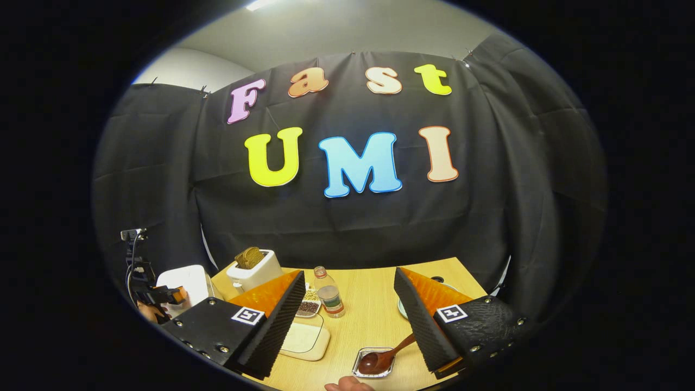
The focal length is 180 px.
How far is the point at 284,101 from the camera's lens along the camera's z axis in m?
0.776

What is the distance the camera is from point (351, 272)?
27.28 inches

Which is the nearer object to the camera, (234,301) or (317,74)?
(234,301)

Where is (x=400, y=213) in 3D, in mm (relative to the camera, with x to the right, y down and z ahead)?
(228, 77, 768)

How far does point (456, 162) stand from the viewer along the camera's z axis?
0.722 meters

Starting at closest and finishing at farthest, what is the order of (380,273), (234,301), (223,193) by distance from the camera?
(234,301)
(380,273)
(223,193)

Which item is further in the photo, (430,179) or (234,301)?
(430,179)

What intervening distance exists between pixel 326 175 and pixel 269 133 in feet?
1.336

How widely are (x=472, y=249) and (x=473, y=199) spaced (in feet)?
0.988

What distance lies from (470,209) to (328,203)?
694 mm

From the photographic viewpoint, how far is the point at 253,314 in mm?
61

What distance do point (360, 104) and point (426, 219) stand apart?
2.313ft

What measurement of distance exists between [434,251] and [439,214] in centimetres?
20.8

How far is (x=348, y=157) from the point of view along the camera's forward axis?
77.6cm

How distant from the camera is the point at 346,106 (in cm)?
76.4

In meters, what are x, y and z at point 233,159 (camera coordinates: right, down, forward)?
(-0.634, -0.238, 0.788)

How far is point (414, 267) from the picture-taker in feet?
2.130

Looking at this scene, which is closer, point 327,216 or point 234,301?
point 234,301

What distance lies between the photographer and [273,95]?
2.529 ft

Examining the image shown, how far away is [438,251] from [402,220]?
0.901 ft

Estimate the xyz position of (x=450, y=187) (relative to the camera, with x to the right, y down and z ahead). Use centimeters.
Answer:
(47.3, -5.8, 73.1)

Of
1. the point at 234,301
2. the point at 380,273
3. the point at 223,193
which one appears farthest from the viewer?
the point at 223,193

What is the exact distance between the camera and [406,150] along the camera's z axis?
2.464 feet
